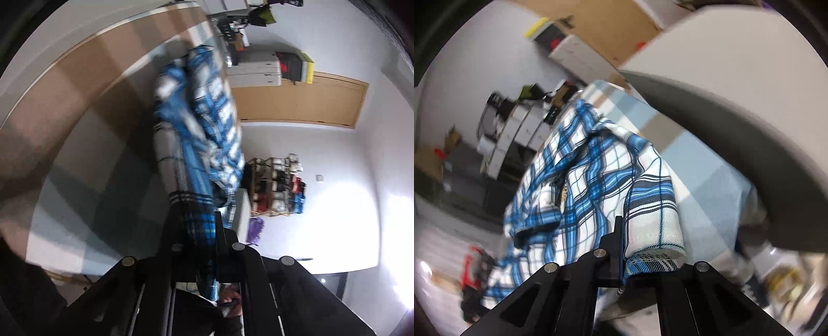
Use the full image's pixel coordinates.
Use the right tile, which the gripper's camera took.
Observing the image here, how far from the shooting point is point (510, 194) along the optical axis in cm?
157.0

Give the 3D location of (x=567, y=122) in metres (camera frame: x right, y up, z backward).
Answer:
(-0.131, 0.129, -0.325)

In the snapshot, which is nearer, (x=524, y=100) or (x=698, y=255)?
(x=698, y=255)

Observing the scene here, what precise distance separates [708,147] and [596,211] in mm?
148

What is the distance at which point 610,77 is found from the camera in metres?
1.147

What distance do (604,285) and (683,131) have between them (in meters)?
0.155

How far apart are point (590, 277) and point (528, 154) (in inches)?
73.16

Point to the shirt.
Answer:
[652, 198]

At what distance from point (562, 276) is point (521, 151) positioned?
203.9cm

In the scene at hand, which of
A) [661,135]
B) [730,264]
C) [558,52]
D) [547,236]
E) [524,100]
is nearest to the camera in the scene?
[730,264]

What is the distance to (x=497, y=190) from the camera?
1444 millimetres

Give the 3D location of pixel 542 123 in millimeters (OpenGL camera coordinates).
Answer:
(-778, 527, -1281)

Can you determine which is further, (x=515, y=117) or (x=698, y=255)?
(x=515, y=117)

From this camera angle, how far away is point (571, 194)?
24.4cm

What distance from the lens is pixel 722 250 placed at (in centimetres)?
9.2

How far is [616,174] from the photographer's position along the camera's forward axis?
201 millimetres

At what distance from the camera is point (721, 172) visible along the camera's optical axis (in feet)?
0.366

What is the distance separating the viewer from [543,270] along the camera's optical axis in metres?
0.062
